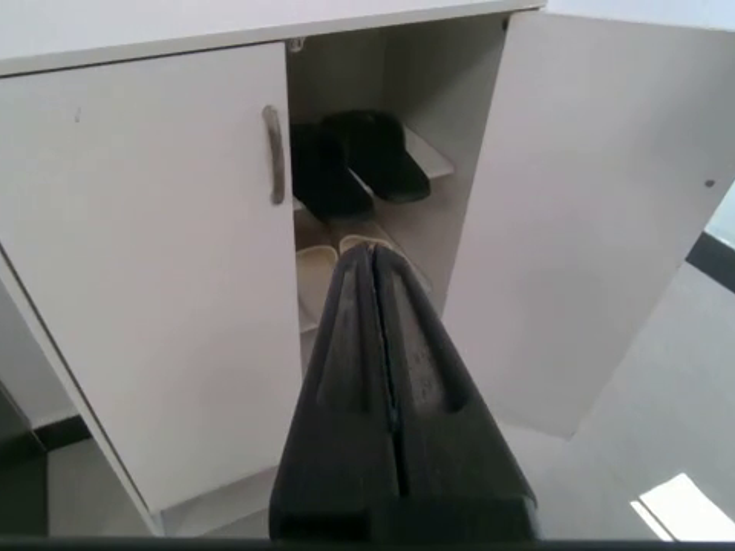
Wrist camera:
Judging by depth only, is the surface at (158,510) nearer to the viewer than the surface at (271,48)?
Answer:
no
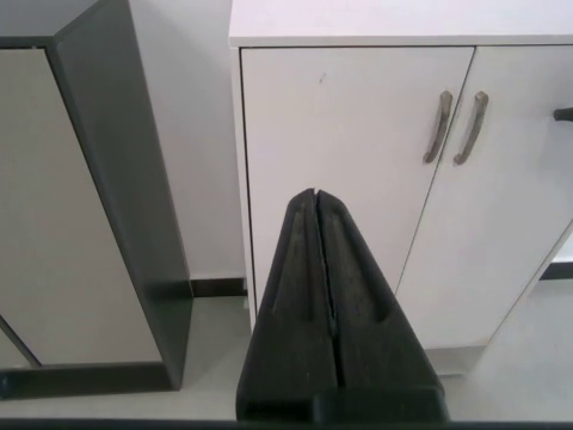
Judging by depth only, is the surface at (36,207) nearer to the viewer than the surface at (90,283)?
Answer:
yes
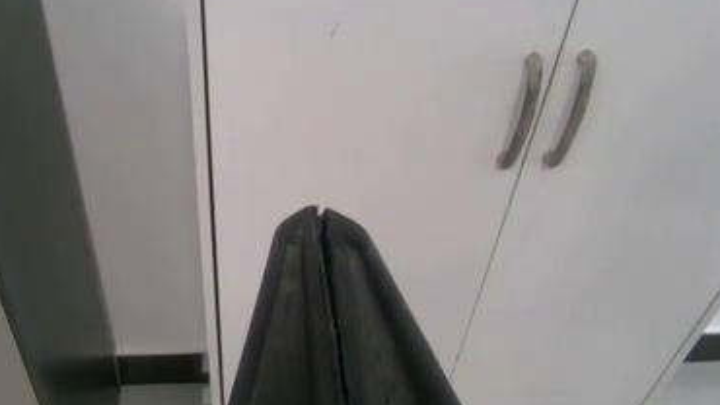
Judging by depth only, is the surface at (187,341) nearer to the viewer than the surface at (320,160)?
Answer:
no
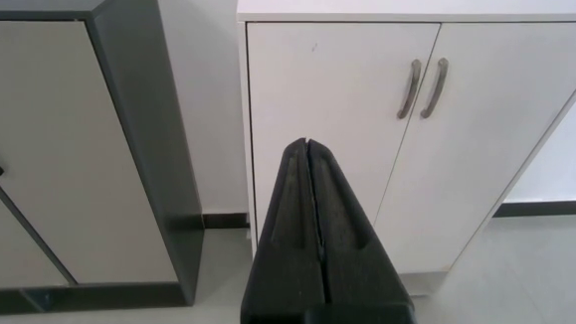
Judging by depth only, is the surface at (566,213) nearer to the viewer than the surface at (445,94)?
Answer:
no
